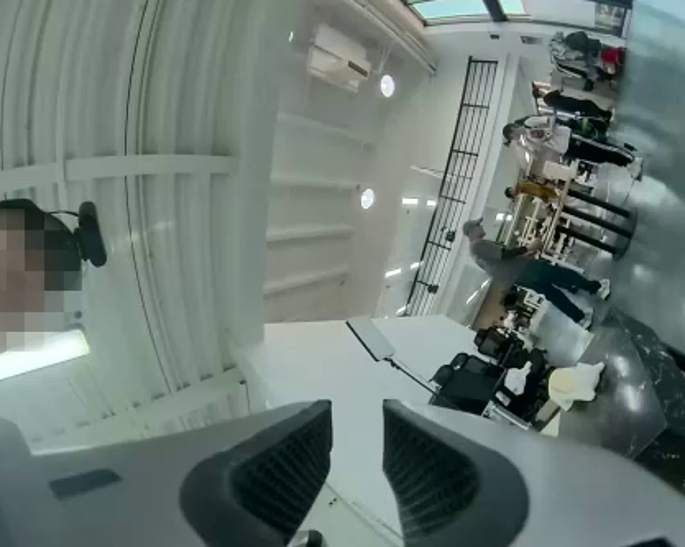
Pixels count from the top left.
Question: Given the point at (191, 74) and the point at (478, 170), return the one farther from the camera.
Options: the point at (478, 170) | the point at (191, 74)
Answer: the point at (478, 170)

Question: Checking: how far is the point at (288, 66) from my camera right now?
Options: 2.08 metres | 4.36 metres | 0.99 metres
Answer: 4.36 metres

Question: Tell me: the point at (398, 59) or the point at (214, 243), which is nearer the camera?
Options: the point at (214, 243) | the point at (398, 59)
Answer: the point at (214, 243)

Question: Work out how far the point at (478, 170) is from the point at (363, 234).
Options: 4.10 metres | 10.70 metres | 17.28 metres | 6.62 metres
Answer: 4.10 metres

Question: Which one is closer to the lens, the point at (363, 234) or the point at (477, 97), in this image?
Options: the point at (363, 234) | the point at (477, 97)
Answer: the point at (477, 97)

